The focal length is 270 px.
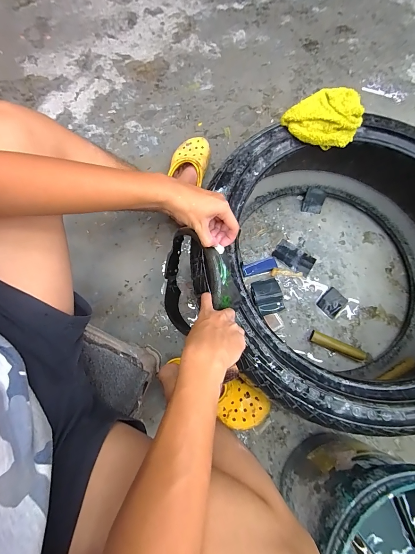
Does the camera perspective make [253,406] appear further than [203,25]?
No

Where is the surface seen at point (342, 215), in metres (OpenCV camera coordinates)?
(0.413, -0.188, 0.816)

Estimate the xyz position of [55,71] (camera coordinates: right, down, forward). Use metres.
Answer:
(-0.535, -0.725, 0.942)

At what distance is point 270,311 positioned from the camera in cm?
71.8

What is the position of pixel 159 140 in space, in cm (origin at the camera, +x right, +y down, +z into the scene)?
(-15.8, -44.6, 87.2)

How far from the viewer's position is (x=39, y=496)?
0.27 meters

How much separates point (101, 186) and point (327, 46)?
3.812 ft

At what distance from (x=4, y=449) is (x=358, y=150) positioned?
94.2cm

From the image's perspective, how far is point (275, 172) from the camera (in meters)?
0.81

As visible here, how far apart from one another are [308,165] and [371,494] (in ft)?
2.52

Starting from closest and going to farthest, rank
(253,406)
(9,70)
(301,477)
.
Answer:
(301,477)
(253,406)
(9,70)

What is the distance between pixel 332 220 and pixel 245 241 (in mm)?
278

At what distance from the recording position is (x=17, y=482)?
26.7 cm

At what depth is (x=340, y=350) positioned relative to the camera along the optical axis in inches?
27.18

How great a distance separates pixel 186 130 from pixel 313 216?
19.57 inches

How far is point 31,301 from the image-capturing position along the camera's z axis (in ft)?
1.24

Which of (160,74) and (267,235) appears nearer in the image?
(267,235)

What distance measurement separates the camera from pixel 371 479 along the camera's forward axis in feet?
1.24

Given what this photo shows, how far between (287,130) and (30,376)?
638 mm

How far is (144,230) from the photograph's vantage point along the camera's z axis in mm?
781

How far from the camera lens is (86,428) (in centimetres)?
36.7

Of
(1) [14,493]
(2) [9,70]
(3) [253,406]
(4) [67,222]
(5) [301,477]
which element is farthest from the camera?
(2) [9,70]

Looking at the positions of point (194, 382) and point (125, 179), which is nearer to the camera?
point (194, 382)
